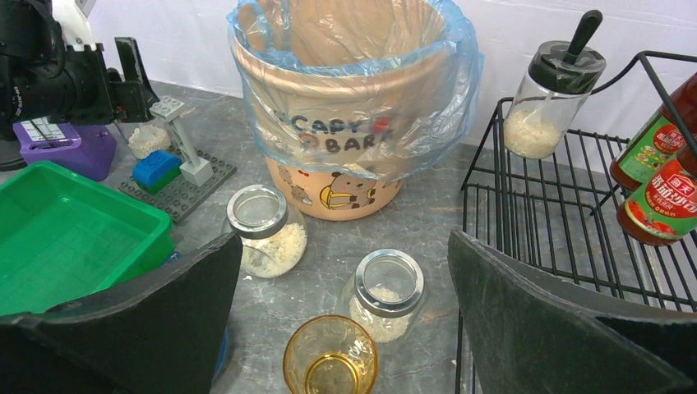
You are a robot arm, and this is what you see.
Which is closer to the camera if you compare pixel column 496, row 339 and pixel column 648, row 171?
pixel column 496, row 339
How far back from the lens is pixel column 253, row 359 in cm? No need to be exact.
39 cm
Determine whether pixel column 636, row 138 is located at a distance greater than 61 cm from the camera. True or false?
false
Estimate depth: pixel column 166, row 183. In cm, please. No need to be exact.
54 cm
Of pixel column 154, row 288 and pixel column 694, row 262, which one is farther from the camera?
pixel column 694, row 262
